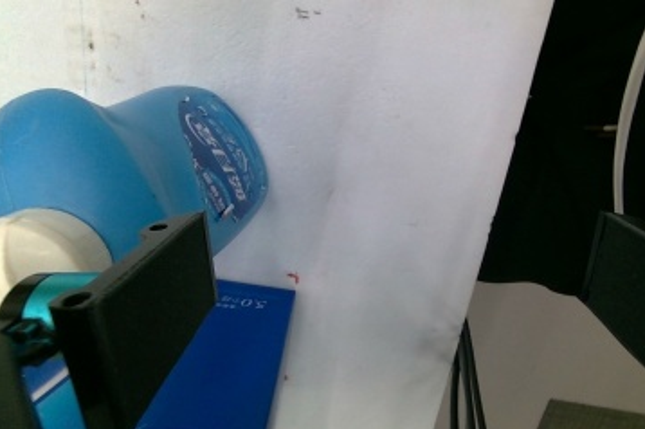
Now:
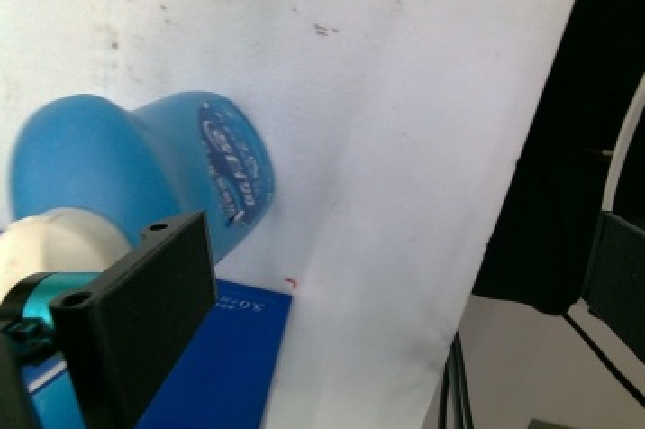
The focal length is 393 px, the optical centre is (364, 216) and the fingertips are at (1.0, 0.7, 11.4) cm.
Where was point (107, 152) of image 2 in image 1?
[75, 148]
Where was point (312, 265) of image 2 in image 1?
[313, 259]
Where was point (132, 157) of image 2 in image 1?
[104, 154]
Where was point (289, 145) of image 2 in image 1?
[279, 135]
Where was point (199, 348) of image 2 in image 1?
[200, 350]
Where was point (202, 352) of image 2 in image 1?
[204, 354]
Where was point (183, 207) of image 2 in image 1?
[164, 204]
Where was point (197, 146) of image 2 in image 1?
[179, 141]
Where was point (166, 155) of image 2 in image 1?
[144, 151]
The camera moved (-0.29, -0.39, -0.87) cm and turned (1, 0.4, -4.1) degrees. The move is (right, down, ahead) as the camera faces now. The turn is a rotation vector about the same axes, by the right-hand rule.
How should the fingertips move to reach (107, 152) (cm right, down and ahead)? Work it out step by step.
Match in image 1: (75, 148)
Lens distortion: small
Without the rotation = (75, 148) rotated by (-1, -0.4, 4.1) degrees = (77, 134)
Shift in x = 77 - 107 = -30 px
Pixels from centre = 77 - 364 = -287 px
Depth = (focal length * move right - pixels from centre * move ahead) / shift = (393 * (-0.29) - (-287) * (-0.87)) / (-30) = (-113.97 - 249.69) / (-30) = -363.66 / (-30) = 12.1 cm
Right of the camera = (x - centre x) * depth / focal length = (107 - 364) * 12.1 / 393 = -7.9 cm
Down from the camera = (y - centre y) * depth / focal length = (152 - 216) * 12.1 / 393 = -2.0 cm
From the fingertips = (right, down, depth) - fingertips = (-7.9, -2.0, 12.1) - (1.0, 0.7, 11.4) = (-8.9, -2.7, 0.7) cm
Between the fingers? no
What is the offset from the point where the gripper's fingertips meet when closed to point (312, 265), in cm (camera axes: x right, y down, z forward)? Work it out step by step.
Match in image 1: (313, 259)
Lens distortion: small
Without the rotation = (313, 259) rotated by (-1, -0.4, 4.1) degrees = (307, 262)
Shift in x = 307 - 312 = -5 px, too small to triangulate
Estimated depth: about 31.4 cm
Right of the camera = (x - centre x) * depth / focal length = (312 - 364) * 31.4 / 393 = -4.2 cm
Down from the camera = (y - centre y) * depth / focal length = (265 - 216) * 31.4 / 393 = 3.9 cm
From the fingertips = (right, down, depth) - fingertips = (-4.2, 3.9, 31.4) - (1.0, 0.7, 11.4) = (-5.2, 3.2, 20.0) cm
Between the fingers? no
